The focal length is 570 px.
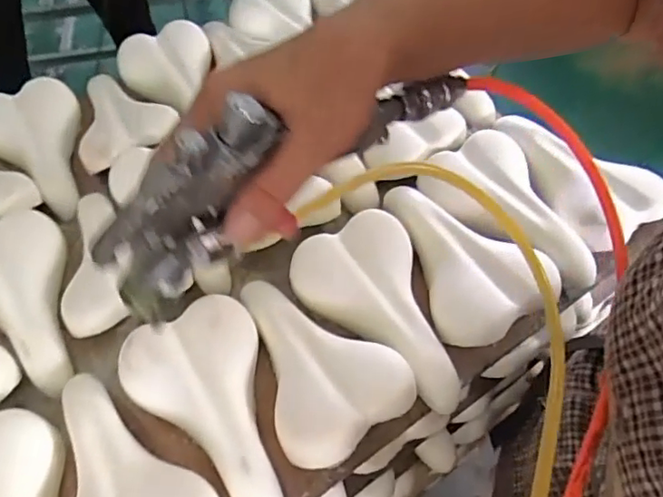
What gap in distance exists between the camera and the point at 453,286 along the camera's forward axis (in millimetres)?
727

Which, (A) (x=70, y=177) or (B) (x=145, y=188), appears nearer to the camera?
(B) (x=145, y=188)

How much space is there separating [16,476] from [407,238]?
51.1cm

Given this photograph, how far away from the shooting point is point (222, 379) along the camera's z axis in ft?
2.017

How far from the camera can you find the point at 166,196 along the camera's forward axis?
0.748 ft

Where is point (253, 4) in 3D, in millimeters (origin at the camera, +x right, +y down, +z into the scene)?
(-139, -435, 1020)

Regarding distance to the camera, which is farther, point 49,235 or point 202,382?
point 49,235

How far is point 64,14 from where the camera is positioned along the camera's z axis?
171.6 cm

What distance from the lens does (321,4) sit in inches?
41.14

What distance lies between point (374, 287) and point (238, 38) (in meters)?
0.555

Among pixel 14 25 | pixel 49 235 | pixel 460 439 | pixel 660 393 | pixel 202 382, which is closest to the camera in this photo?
pixel 660 393

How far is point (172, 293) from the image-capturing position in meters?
0.287

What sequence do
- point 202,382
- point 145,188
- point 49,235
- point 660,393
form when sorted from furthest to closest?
point 49,235 > point 202,382 > point 660,393 > point 145,188

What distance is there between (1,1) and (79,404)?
1.056 meters

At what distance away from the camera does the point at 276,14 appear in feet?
3.296

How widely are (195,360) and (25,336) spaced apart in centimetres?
22.7

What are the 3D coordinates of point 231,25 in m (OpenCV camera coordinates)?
(-0.177, -0.394, 1.008)

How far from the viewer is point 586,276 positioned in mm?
745

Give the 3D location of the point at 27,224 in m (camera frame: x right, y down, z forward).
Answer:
(-0.404, -0.032, 0.743)

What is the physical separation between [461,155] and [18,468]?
0.634 metres

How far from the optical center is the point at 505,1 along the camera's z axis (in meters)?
0.324

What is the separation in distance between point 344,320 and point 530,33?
0.432m

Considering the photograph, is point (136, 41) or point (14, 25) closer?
point (136, 41)
